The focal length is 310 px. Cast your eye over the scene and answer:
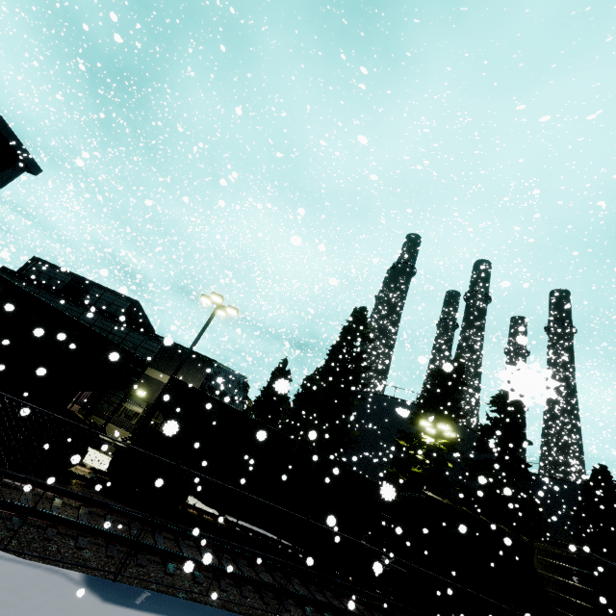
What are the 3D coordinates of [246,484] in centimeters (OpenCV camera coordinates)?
(-249, 721, 1257)

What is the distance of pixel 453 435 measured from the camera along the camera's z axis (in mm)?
21406

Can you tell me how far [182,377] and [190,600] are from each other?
51.6 ft

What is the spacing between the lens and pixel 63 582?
213 inches

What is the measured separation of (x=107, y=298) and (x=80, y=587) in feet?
83.8

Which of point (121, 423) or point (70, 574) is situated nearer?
point (70, 574)

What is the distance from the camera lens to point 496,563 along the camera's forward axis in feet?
48.8

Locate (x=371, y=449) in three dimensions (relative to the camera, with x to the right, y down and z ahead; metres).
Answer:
(5.75, 12.87, 28.11)

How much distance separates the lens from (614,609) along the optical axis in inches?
444

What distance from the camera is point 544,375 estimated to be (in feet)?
2.88

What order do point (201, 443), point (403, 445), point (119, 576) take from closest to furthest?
1. point (119, 576)
2. point (201, 443)
3. point (403, 445)

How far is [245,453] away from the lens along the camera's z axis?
12891 millimetres

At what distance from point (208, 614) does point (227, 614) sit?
612mm

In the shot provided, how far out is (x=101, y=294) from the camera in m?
26.8

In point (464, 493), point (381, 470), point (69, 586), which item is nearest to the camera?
point (69, 586)

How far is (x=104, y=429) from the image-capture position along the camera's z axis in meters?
11.1

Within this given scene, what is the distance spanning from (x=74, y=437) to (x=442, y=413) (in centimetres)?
2192

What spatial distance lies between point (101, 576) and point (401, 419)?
2672 centimetres

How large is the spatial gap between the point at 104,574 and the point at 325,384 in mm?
22118

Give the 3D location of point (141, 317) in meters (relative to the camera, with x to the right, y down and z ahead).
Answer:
(-15.12, 0.83, 28.05)

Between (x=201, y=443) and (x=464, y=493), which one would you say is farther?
(x=464, y=493)

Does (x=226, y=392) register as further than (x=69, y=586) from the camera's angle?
Yes

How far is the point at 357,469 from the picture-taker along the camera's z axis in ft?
90.5
